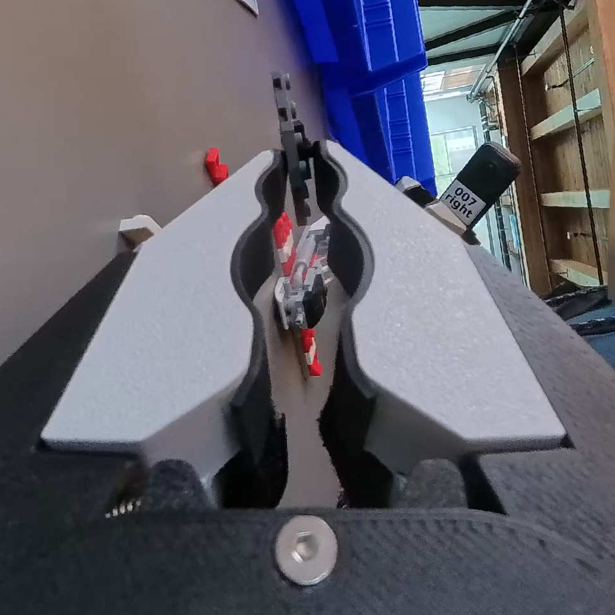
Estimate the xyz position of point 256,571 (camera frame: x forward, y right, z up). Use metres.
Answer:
(0.055, -0.005, -0.024)

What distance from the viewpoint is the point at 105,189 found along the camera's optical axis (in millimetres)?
123

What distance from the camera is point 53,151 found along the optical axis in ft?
0.344

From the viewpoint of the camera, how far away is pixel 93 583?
5.4cm

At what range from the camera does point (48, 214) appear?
104mm

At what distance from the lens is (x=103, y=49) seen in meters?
0.123

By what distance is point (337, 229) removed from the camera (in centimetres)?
10.3

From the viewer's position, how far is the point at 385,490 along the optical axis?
26.3 centimetres

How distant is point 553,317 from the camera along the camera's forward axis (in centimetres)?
8.3

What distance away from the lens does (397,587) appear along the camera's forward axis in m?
0.054
